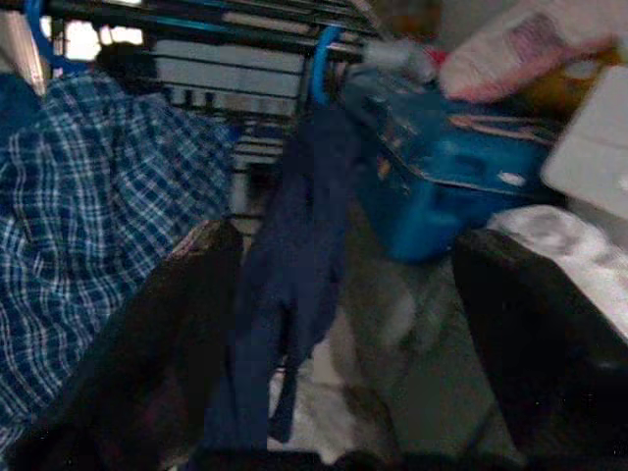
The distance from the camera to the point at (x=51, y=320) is 295 millimeters.
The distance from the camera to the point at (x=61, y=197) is 289 millimeters.
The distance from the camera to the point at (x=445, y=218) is 687 millimeters.
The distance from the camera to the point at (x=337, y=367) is 1033 millimeters.
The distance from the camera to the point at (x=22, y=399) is 292 millimeters.
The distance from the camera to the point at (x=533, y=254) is 79 millimeters.
